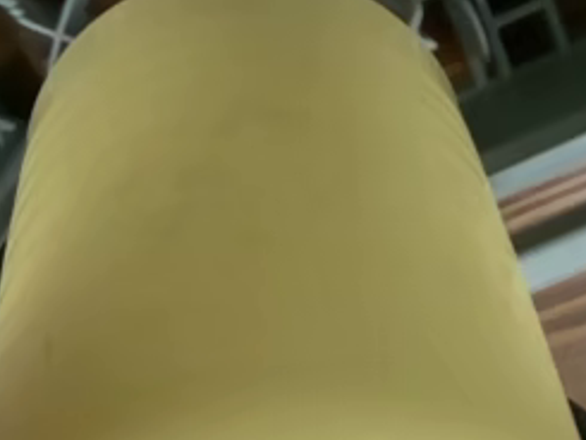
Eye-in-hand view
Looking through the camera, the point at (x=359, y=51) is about 104 millimetres away.
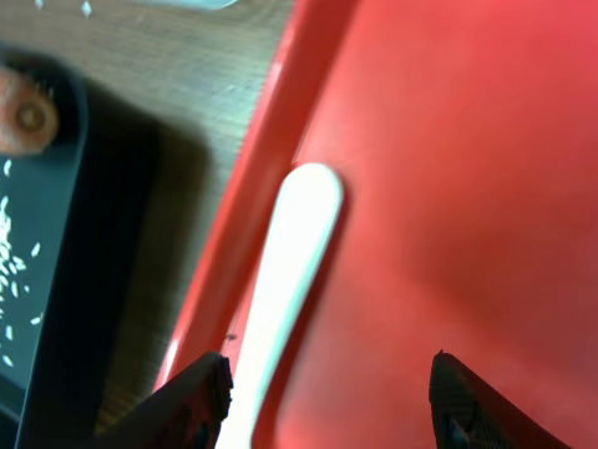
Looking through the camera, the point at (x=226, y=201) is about 144 millimetres away.
